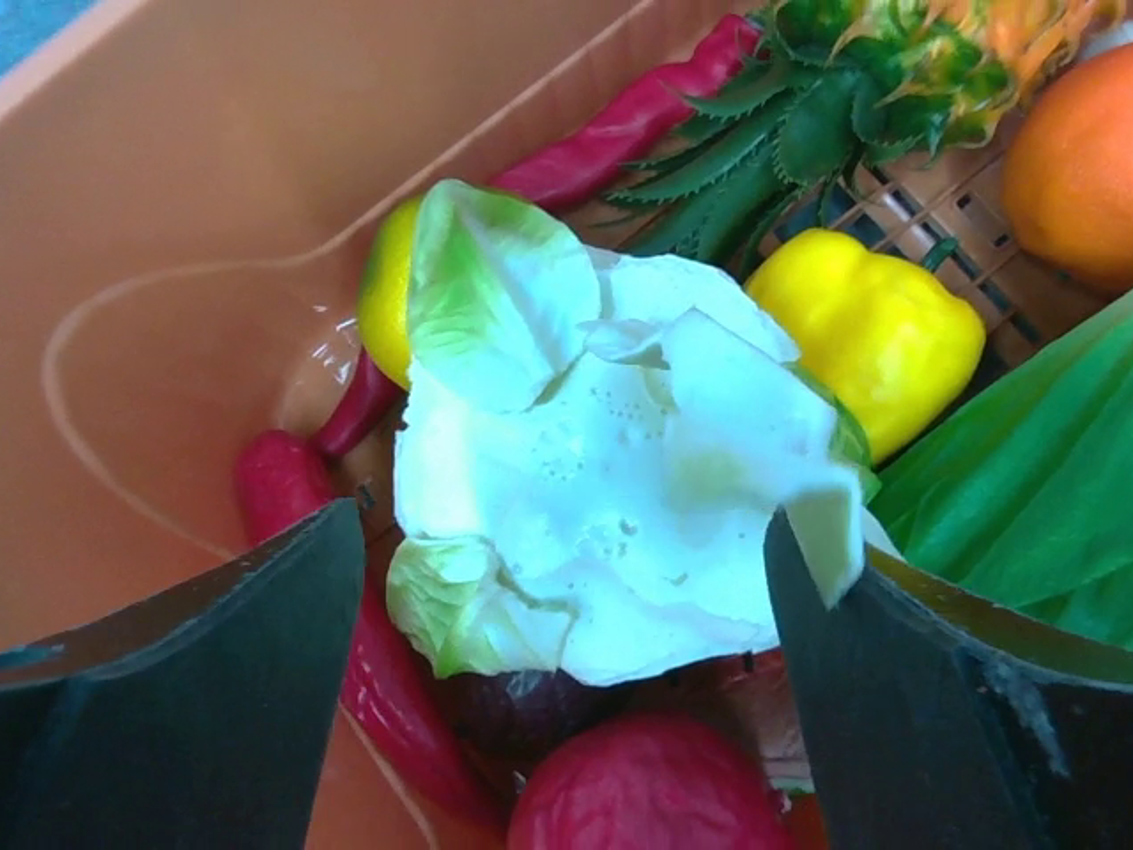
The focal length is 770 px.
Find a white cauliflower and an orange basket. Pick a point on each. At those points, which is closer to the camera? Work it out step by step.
White cauliflower: pixel (606, 480), depth ~ 16.4 cm
Orange basket: pixel (92, 266), depth ~ 19.4 cm
Comparison: 16.4 < 19.4
Closer: white cauliflower
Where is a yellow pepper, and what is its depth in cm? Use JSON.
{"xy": [871, 326], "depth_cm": 20.4}
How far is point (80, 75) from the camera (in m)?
0.162
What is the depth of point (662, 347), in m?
0.156
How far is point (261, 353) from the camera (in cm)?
26.1
